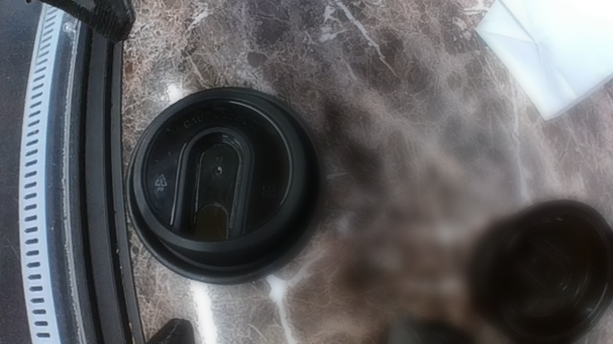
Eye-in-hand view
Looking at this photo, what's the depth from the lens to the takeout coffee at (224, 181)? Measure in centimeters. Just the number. 13.6
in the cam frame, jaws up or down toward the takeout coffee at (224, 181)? up
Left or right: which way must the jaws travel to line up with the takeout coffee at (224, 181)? left
